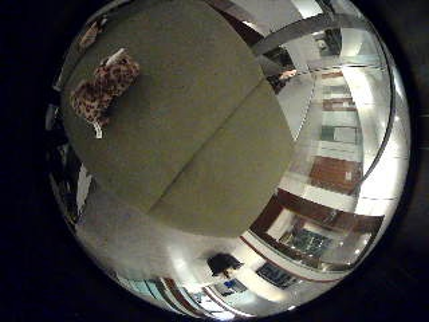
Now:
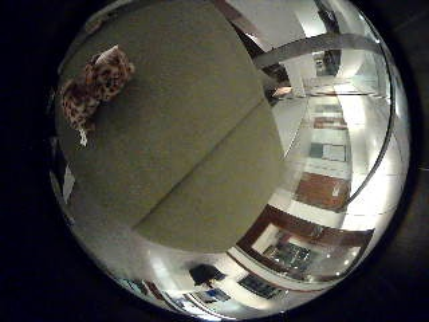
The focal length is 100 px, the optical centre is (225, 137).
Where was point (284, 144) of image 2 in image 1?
[293, 127]
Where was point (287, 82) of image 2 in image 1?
[291, 65]
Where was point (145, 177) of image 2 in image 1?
[157, 161]
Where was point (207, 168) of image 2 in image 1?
[213, 149]
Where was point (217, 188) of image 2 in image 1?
[225, 169]
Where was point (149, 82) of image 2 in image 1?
[152, 77]
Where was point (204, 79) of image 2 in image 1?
[201, 68]
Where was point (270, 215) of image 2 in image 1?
[283, 199]
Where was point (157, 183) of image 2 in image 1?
[168, 165]
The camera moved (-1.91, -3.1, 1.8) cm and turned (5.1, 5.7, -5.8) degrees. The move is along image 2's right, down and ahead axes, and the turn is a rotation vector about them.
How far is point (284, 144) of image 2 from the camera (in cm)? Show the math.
Match in image 1: (293, 127)
Lens distortion: too large to triangulate
Depth by eye ≈ 207.1 cm
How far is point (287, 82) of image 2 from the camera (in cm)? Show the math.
Match in image 1: (291, 65)
Lens distortion: too large to triangulate
Depth by eye ≈ 526.3 cm
